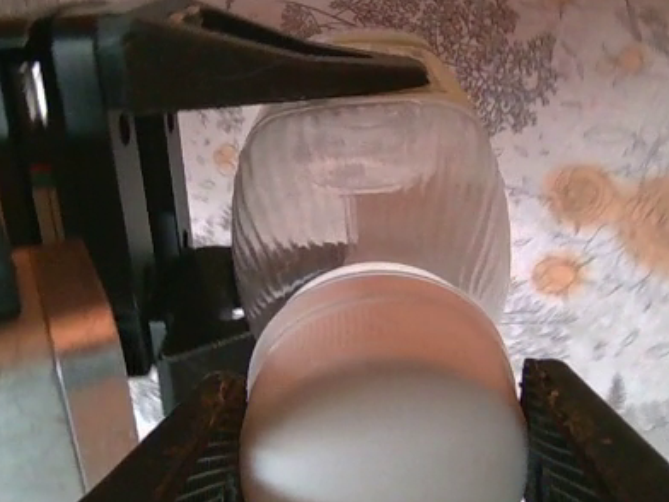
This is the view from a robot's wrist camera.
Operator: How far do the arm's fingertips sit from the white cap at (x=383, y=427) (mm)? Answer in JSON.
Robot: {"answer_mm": 9}
